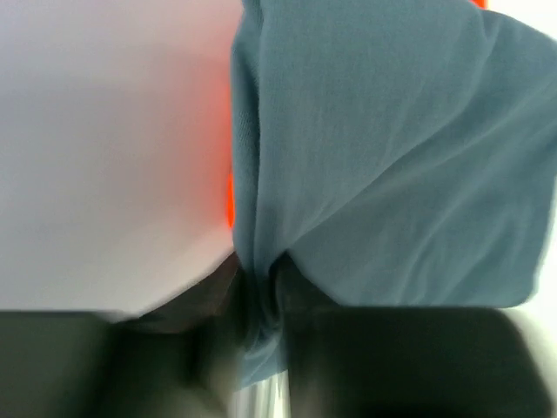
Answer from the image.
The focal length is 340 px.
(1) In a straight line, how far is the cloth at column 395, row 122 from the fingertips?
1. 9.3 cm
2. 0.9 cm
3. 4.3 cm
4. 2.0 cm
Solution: 1
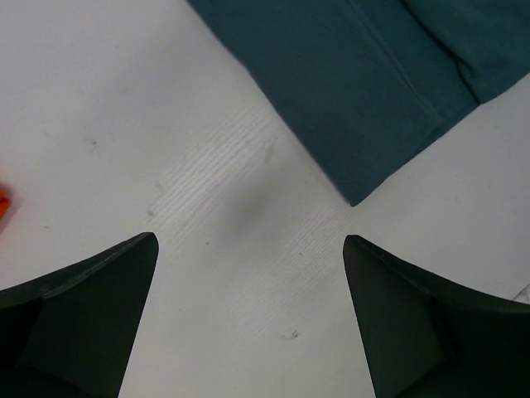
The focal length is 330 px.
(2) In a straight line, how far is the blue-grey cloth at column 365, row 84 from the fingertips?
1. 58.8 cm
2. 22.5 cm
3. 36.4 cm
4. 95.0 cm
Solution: 2
